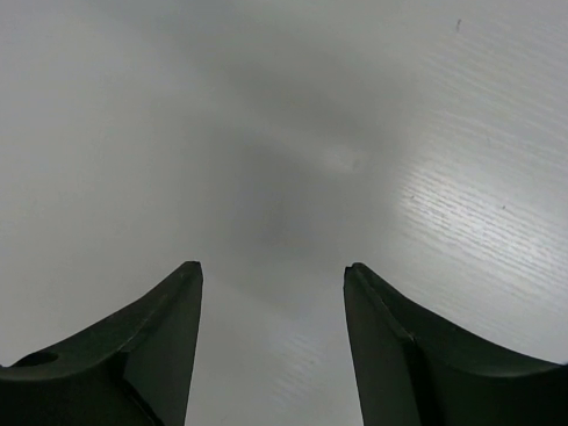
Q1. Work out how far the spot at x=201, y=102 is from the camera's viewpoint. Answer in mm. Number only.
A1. 275

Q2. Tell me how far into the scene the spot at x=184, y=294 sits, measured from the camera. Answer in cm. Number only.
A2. 11.8

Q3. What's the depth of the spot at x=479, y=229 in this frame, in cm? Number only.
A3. 25.5

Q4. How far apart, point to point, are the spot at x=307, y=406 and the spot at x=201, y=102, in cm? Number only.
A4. 19.9

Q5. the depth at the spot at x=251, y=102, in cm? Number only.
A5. 26.9

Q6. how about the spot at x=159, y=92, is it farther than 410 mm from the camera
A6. No.

